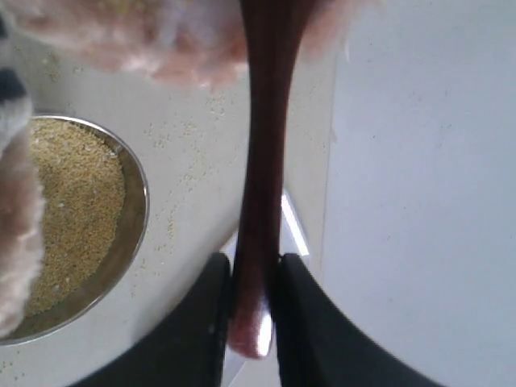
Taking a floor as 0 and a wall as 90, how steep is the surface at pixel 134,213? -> ~75 deg
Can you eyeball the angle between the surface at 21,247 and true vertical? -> ~53 deg
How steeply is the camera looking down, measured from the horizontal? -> ~36 deg
